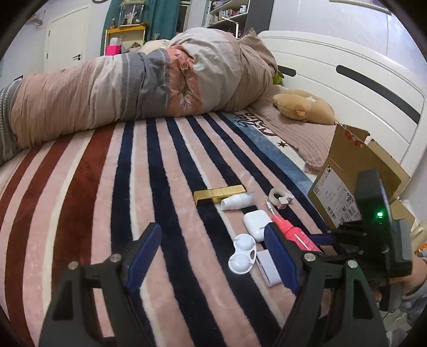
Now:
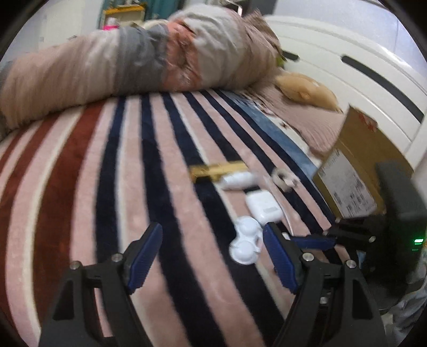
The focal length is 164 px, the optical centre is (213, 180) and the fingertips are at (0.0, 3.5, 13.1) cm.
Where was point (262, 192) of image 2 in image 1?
[258, 211]
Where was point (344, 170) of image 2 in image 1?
[335, 185]
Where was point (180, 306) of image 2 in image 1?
[184, 309]
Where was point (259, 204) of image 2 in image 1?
[255, 222]
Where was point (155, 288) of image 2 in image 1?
[164, 294]
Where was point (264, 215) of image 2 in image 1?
[259, 231]
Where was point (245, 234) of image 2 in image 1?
[241, 249]
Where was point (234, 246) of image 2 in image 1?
[232, 259]
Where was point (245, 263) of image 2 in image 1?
[241, 273]
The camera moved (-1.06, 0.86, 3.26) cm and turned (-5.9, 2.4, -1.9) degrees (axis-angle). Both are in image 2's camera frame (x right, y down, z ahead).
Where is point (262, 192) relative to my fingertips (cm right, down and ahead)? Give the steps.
Same point in image 1: (258, 211)
Lens distortion: too large to triangulate
Depth ≈ 22.6 cm
Right of the camera ≈ 7.0 cm
Down from the camera ≈ 1.7 cm
From the fingertips = (right, down, depth) - fingertips = (7.0, 1.7, 22.6) - (0.0, 3.5, 13.1) = (7.0, -1.8, 9.5) cm
If I closed now, would that point be between the fingertips? no
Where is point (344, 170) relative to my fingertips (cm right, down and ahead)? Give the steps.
Same point in image 1: (335, 185)
Lens distortion: too large to triangulate
Depth ≈ 21.5 cm
Right of the camera ≈ 22.7 cm
Down from the camera ≈ -1.6 cm
From the fingertips = (right, down, depth) - fingertips = (22.7, -1.6, 21.5) - (0.0, 3.5, 13.1) = (22.7, -5.1, 8.4) cm
If I closed now, would that point be between the fingertips? no
